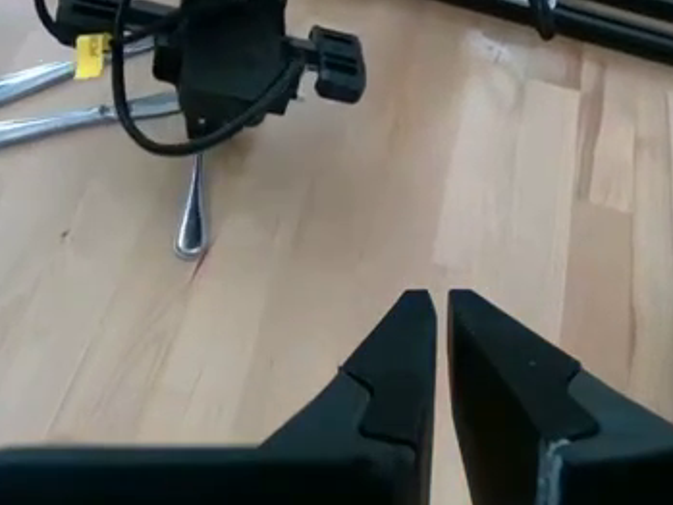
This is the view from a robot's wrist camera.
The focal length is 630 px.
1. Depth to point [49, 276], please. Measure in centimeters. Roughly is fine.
About 40 centimeters.
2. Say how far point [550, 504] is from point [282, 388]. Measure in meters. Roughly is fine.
About 0.32 meters.
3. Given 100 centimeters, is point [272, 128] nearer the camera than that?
Yes.
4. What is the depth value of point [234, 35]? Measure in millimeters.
About 339 millimeters.
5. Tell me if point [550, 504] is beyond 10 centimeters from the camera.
No.
